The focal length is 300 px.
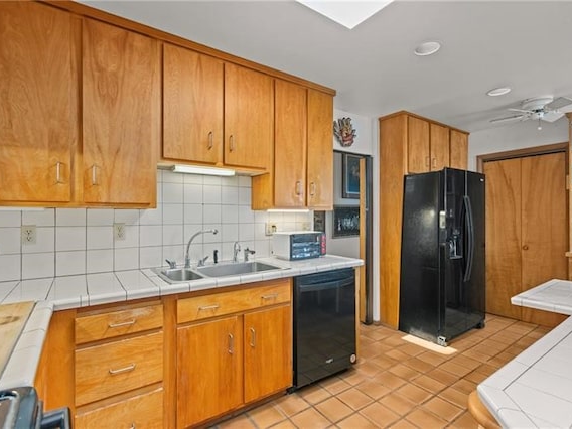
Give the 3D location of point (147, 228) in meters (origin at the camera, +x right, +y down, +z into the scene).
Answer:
(-1.01, 0.10, 2.14)

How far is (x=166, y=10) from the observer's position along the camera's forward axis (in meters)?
1.67

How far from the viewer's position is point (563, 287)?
1.94m

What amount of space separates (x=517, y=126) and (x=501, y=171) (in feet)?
1.88

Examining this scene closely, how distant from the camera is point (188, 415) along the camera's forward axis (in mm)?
1735

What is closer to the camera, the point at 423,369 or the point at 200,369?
the point at 200,369

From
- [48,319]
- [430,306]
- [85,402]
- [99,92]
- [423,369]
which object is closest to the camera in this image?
[48,319]

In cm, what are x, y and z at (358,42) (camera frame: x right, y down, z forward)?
(48, -114, 200)

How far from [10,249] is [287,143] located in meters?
1.97

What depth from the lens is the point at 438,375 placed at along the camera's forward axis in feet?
8.31

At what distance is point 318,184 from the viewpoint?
2709 millimetres

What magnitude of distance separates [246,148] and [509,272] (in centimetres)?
377

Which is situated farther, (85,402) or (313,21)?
(313,21)

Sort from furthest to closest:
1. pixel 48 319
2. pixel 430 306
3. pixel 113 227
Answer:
pixel 430 306
pixel 113 227
pixel 48 319

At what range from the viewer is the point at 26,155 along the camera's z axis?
59.6 inches

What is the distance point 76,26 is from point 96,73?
0.82 feet

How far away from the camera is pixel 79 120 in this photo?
166cm

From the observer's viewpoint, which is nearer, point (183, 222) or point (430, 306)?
point (183, 222)

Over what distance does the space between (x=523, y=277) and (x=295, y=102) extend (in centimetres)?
357

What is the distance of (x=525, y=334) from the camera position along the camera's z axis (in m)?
3.39

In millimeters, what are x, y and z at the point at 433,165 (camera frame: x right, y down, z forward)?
(1799, -597, 3710)

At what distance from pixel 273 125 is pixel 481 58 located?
160 centimetres

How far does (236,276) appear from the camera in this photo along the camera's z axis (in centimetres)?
191
